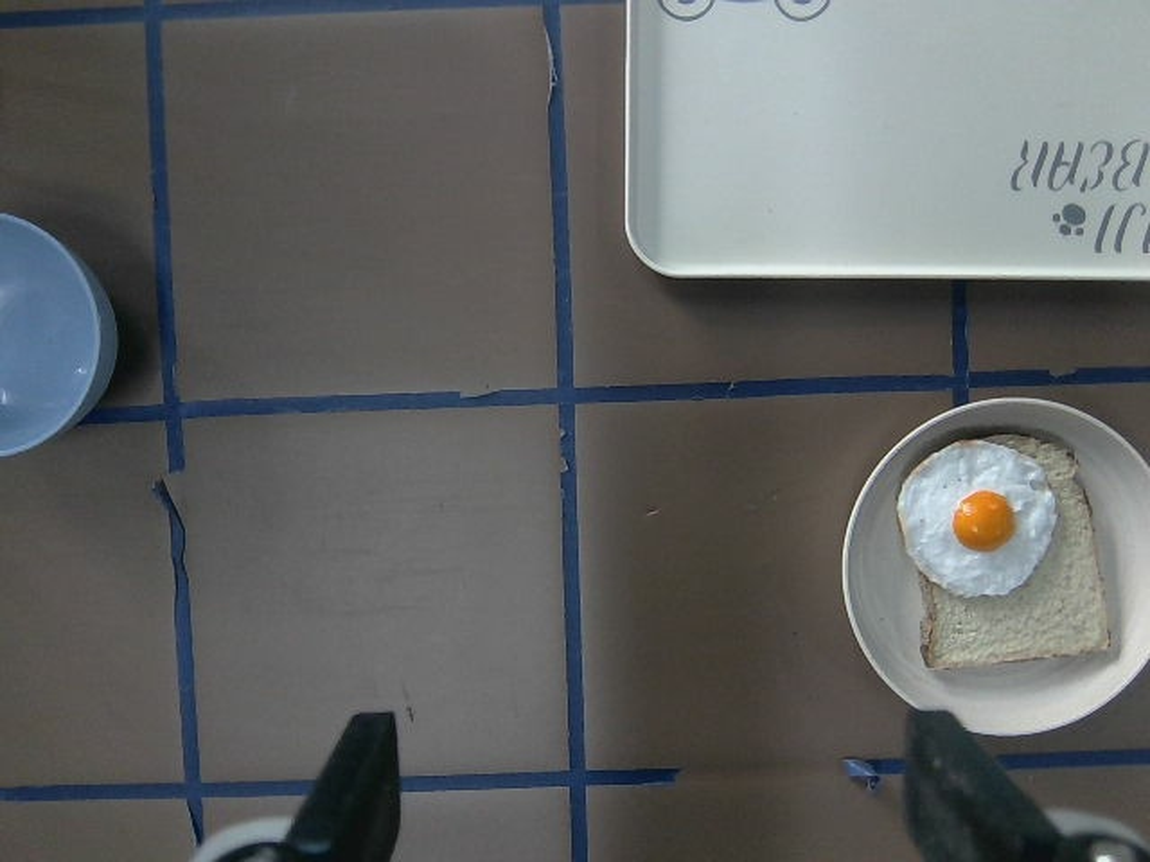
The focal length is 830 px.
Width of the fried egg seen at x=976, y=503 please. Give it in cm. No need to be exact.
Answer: roughly 9 centimeters
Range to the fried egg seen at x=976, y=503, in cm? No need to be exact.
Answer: roughly 48 centimeters
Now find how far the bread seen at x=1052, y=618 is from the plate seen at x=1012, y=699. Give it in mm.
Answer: roughly 55 millimeters
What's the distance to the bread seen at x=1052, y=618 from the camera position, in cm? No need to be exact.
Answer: roughly 50 centimeters
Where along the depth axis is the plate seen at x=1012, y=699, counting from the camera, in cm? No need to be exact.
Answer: roughly 50 centimeters
